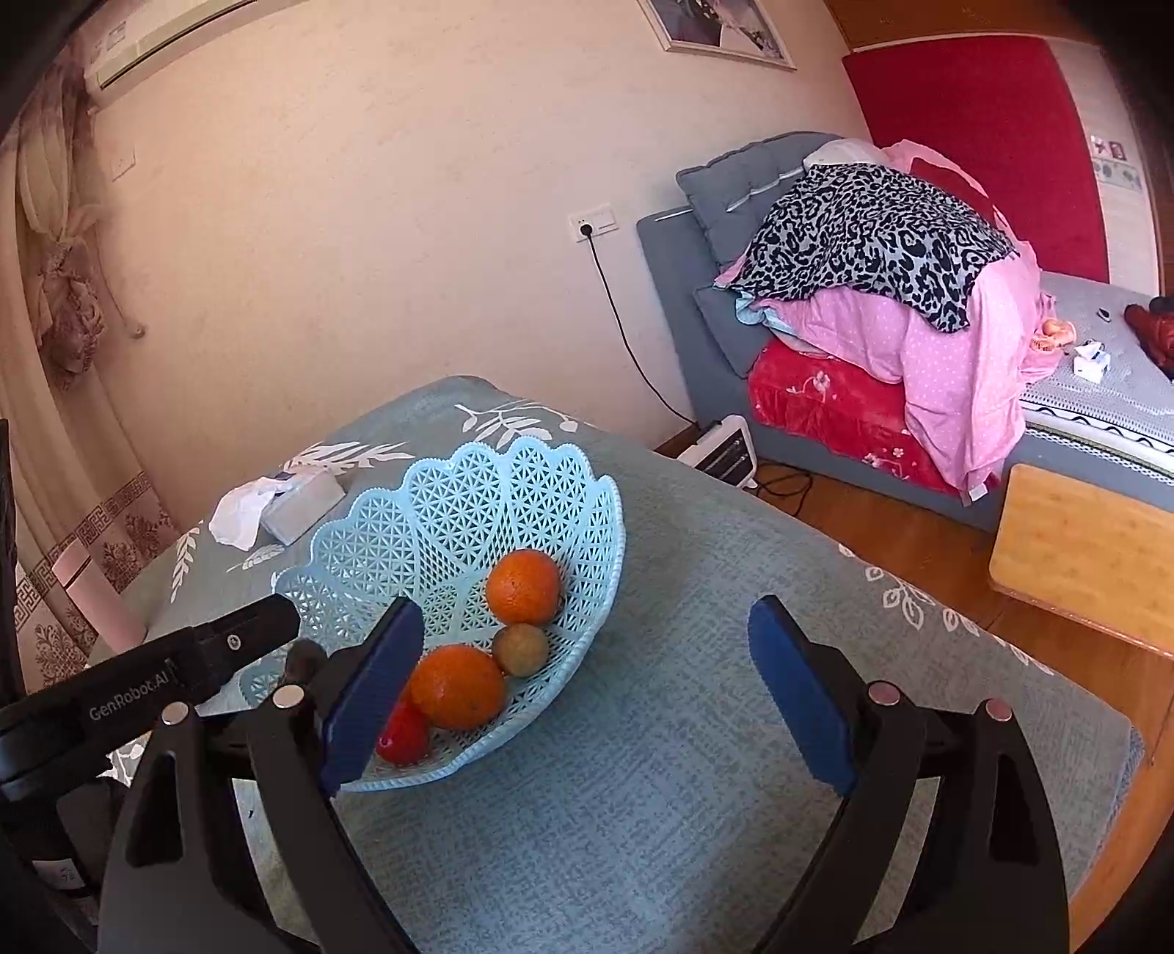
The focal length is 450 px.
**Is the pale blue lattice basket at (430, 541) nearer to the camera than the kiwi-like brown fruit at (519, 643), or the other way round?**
the kiwi-like brown fruit

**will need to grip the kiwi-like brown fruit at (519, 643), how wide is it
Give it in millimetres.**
approximately 25 millimetres

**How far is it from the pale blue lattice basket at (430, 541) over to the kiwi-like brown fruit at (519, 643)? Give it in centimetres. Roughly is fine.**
approximately 13 centimetres

